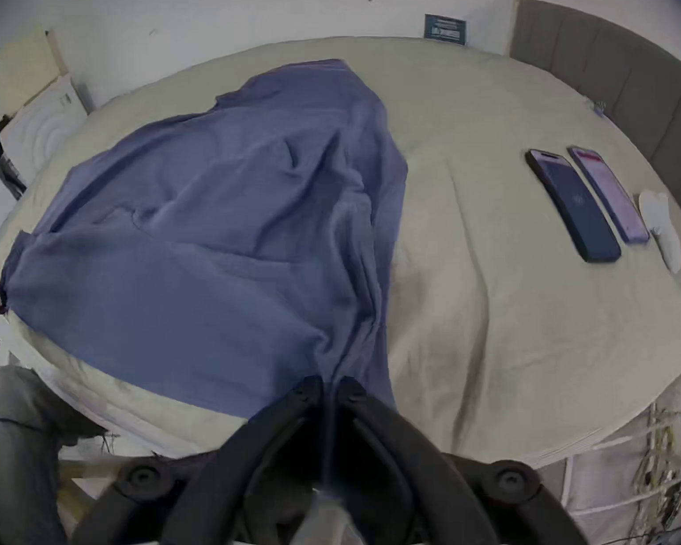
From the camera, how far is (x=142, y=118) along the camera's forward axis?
0.37 metres

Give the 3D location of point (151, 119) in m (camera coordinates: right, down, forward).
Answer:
(-0.381, -0.311, 0.348)

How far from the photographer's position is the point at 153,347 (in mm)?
137

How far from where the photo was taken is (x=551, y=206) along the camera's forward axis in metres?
0.18

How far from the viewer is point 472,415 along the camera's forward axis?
0.11m

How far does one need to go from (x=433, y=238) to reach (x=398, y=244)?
26 millimetres

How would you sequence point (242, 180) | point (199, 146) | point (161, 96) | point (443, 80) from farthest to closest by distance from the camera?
point (161, 96) → point (443, 80) → point (199, 146) → point (242, 180)

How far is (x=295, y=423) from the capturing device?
0.228ft

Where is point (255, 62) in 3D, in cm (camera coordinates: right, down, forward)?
(-21.9, -55.1, 48.0)

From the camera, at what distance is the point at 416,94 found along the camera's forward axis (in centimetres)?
28.7

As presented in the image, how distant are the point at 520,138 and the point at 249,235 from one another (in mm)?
332

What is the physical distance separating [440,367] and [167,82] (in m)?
1.11

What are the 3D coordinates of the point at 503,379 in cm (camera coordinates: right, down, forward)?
(9.4, 6.2, 11.7)

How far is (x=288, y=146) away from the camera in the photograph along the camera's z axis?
202 mm

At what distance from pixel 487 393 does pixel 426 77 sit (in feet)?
1.51

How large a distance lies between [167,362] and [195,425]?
0.149ft

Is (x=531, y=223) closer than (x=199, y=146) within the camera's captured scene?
Yes

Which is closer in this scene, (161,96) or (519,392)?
(519,392)

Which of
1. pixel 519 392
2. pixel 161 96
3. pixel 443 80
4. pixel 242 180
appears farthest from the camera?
pixel 161 96

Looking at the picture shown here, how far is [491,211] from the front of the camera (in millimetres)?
177

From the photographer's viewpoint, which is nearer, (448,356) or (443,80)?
(448,356)

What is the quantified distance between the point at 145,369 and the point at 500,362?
0.23 m

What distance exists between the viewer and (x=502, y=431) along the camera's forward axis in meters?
0.11
